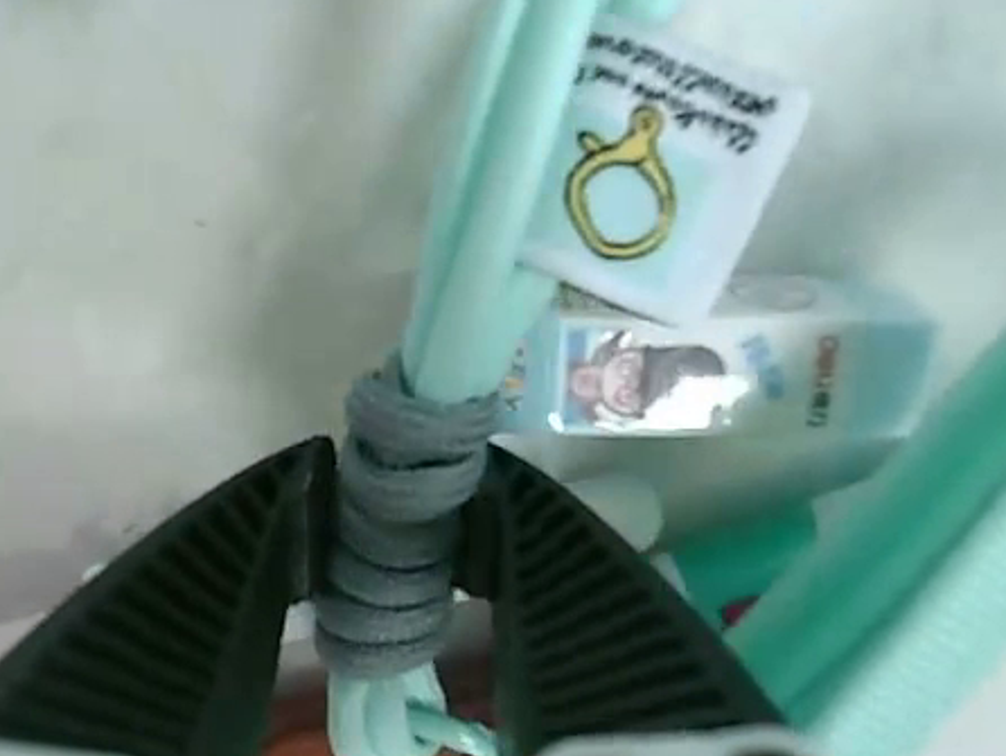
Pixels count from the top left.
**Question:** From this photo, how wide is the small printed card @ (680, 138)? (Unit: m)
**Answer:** 0.023

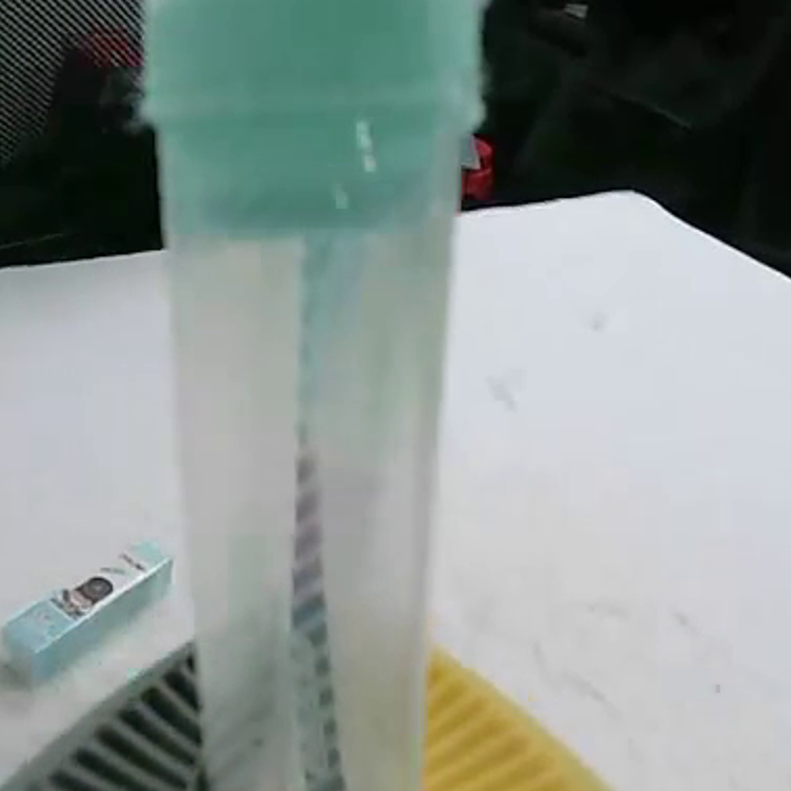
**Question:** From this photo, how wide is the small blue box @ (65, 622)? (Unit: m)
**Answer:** 0.018

